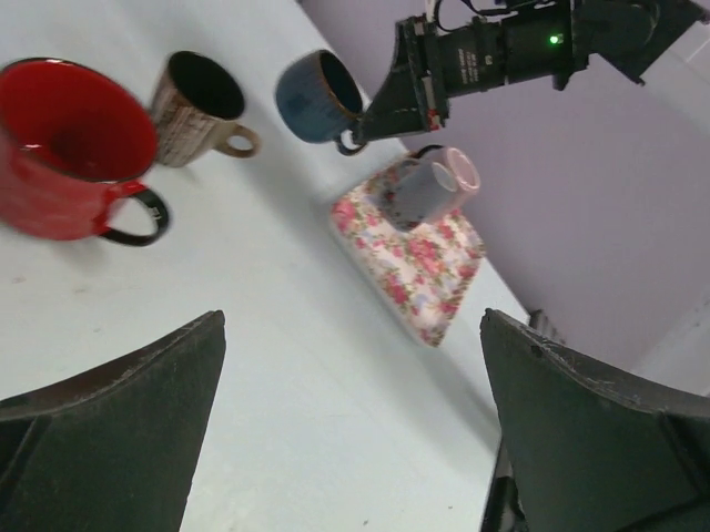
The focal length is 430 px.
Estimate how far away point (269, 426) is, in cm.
34.8
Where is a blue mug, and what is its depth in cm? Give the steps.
Location: (318, 100)
Edges: (291, 130), (357, 86)
Apparent size = sqrt((357 - 291)^2 + (130 - 86)^2) = 79 px
True size: about 8.0 cm
Distance = focal length * true size / apparent size = 430 * 8.0 / 79 = 43.5 cm
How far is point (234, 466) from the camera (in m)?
0.315
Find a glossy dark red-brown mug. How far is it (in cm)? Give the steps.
Location: (78, 137)
Edges: (84, 67), (84, 236)
Apparent size = 236 - 67 = 169 px
True size: about 10.9 cm
Distance = focal length * true size / apparent size = 430 * 10.9 / 169 = 27.7 cm
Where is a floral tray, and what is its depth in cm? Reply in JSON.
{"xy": [423, 270], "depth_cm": 59.5}
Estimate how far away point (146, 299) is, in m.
0.324
